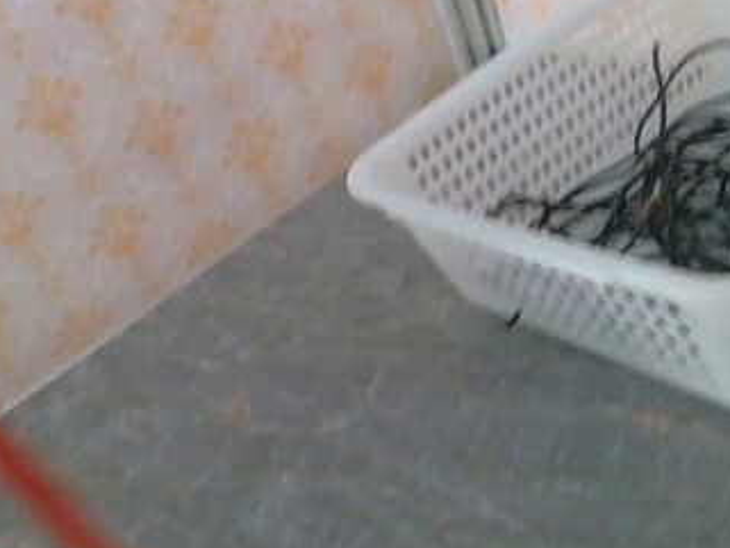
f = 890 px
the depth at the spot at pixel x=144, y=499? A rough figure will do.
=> Around 51 centimetres.
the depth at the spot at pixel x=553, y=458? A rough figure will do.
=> Around 44 centimetres.
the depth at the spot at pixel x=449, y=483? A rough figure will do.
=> Around 44 centimetres.
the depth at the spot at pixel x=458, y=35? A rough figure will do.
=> Around 89 centimetres.
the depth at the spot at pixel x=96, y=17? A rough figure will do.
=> Around 68 centimetres.
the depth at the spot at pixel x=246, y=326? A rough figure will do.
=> Around 62 centimetres.
